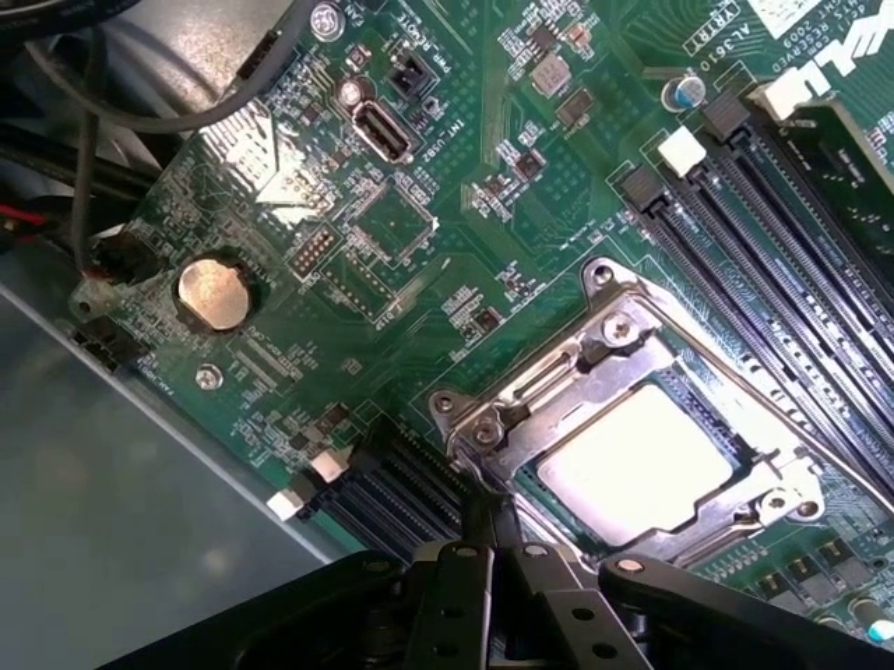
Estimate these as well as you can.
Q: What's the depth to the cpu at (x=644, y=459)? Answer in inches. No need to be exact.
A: I'd estimate 6 in.
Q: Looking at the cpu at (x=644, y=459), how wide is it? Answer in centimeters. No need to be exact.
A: My estimate is 4 cm.
